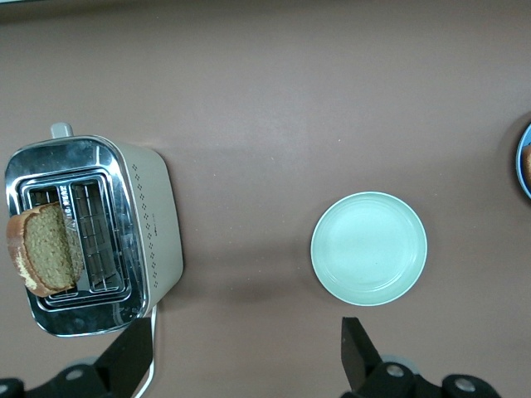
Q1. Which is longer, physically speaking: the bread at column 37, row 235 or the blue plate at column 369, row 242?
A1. blue plate

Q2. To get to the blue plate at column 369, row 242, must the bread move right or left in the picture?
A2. right

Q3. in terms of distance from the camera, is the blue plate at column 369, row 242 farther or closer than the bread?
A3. farther

